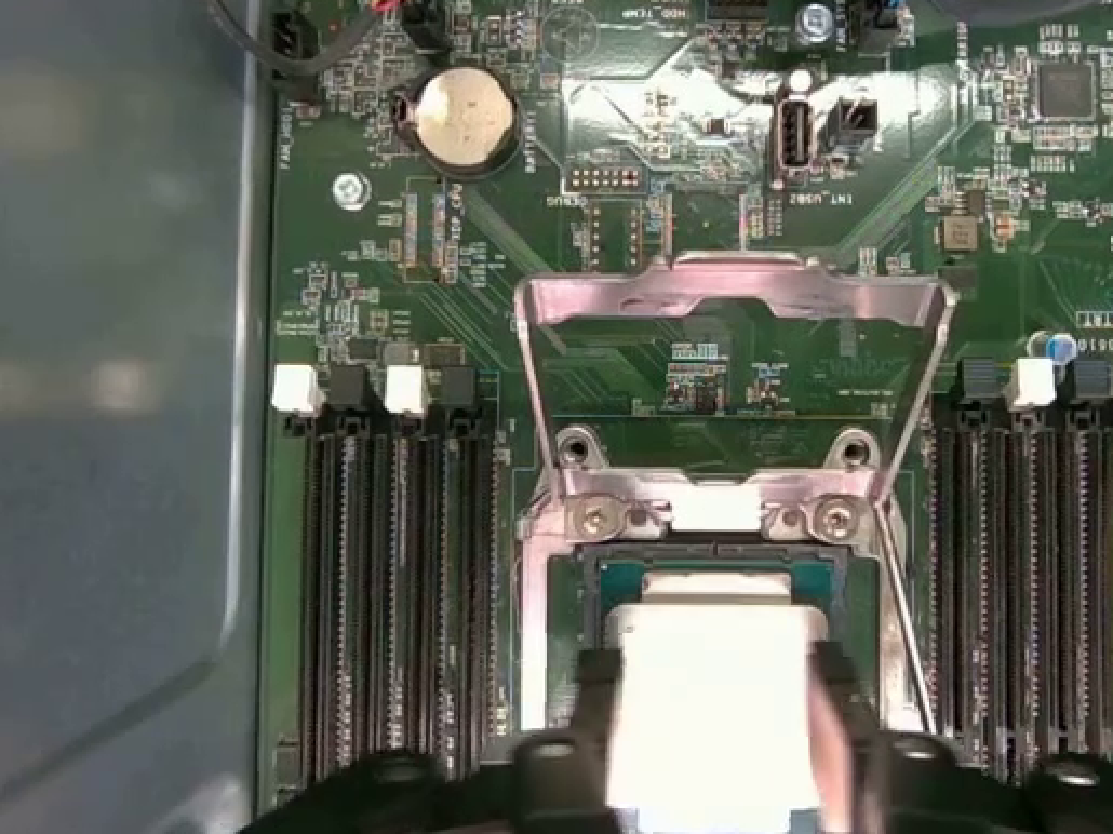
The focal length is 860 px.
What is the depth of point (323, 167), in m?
0.175
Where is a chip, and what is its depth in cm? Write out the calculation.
Position in the image: (1066, 83)
Endpoints: (1038, 90), (1094, 90)
Size in pixels = 1094 − 1038 = 56 px
Physical size ≈ 1.2 cm
Depth = focal length × physical size ÷ size in pixels = 860 × 1.2 ÷ 56 = 18.4 cm
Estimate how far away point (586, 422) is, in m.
0.172
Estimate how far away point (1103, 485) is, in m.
0.166
